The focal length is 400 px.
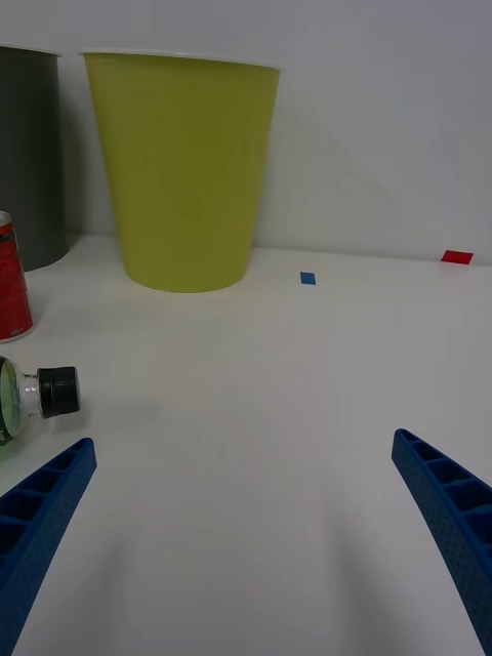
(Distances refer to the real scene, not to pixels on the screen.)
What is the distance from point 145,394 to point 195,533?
0.122 meters

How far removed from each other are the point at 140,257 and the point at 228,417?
0.238 metres

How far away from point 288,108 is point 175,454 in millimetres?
459

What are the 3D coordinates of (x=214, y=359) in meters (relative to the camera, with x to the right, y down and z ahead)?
(-0.026, 0.027, 0.357)

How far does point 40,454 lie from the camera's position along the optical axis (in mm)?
254

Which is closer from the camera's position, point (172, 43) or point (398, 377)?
point (398, 377)

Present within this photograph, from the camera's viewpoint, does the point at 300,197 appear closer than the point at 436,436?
No

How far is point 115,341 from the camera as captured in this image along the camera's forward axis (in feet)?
1.212

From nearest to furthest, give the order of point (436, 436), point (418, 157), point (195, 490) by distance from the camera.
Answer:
point (195, 490) < point (436, 436) < point (418, 157)

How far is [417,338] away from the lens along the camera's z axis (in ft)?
1.359

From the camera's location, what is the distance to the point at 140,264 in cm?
46.0

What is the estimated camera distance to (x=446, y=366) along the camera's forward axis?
0.375 metres

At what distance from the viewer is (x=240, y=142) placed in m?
0.388

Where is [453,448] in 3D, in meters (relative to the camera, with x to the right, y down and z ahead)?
(0.150, 0.086, 0.286)

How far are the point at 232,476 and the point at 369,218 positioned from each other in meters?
0.468

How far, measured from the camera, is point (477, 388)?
1.139 feet

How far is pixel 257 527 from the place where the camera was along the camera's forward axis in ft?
0.732

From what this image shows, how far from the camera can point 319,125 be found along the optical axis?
1.730ft

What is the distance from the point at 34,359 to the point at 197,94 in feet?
0.873

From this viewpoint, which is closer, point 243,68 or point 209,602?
point 209,602

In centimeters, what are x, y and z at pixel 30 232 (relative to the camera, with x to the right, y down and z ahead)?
(-25.1, -11.4, 46.8)

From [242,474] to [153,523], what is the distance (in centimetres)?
6.1

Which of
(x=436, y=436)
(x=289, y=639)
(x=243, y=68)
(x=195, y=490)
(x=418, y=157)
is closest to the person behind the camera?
(x=289, y=639)
